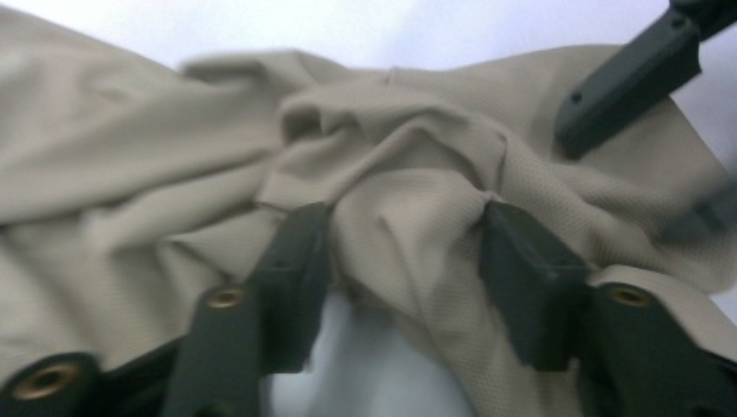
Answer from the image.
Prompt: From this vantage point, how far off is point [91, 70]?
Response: 174 millimeters

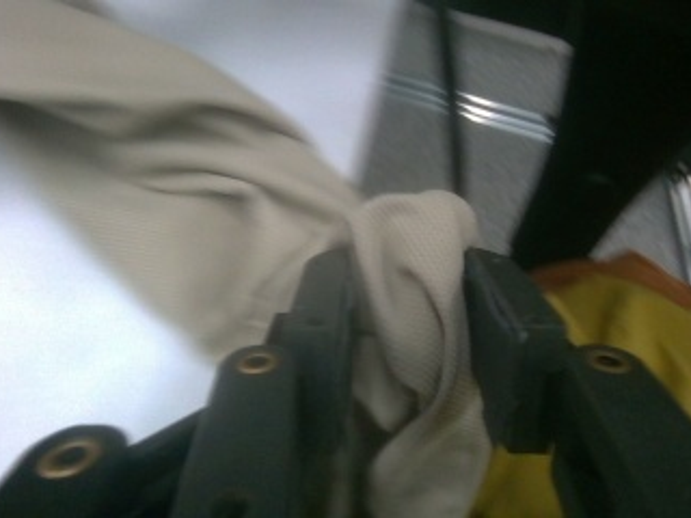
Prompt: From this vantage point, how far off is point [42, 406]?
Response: 96 millimeters

